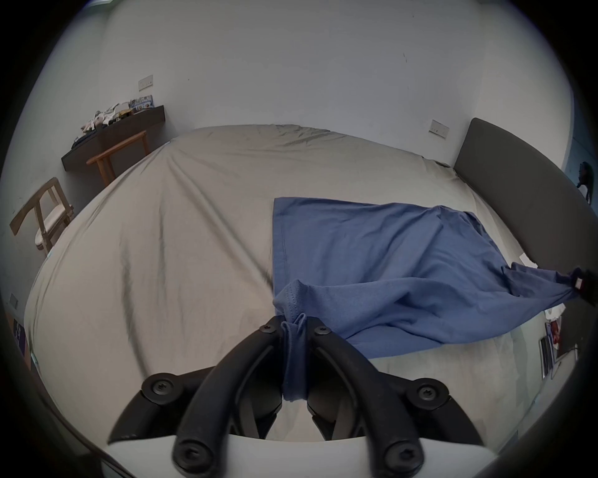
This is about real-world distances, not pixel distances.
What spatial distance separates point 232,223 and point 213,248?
6.4cm

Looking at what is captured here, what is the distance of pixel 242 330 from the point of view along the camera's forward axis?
0.614 ft

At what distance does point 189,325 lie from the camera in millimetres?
179

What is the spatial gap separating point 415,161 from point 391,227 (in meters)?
0.831

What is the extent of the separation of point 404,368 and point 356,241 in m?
0.214

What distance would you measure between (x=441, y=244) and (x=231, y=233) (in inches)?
16.98

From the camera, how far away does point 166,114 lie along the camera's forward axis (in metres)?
0.854

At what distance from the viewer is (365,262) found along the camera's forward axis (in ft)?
0.863

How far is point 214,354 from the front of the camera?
0.161 meters

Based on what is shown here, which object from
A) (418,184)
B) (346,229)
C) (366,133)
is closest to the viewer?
(346,229)

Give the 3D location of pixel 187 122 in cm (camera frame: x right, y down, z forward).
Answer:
(-80.6, -85.0, 92.7)

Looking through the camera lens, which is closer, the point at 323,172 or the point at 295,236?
the point at 295,236

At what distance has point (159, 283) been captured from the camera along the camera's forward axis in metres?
0.209

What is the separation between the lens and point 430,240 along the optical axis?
0.979 feet

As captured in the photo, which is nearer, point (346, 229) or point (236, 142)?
point (346, 229)

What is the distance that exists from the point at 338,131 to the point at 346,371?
3.994 ft

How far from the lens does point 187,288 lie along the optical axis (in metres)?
0.214

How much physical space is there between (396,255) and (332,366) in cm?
26.5

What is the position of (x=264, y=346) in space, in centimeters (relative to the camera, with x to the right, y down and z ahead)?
(-1.6, 5.0, 7.2)

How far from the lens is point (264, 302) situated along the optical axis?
0.217 m

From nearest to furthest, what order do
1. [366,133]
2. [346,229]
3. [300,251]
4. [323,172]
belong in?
[300,251] < [346,229] < [323,172] < [366,133]

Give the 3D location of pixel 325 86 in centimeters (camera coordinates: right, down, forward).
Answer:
(15.7, -90.7, 78.3)

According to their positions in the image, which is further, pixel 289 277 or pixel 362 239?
pixel 362 239
